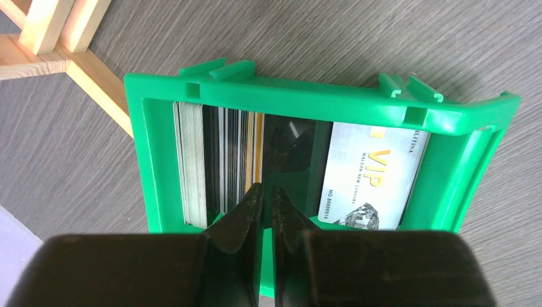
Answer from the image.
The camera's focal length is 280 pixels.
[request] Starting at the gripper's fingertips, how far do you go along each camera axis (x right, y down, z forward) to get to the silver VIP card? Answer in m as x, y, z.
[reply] 0.067, -0.019, 0.021
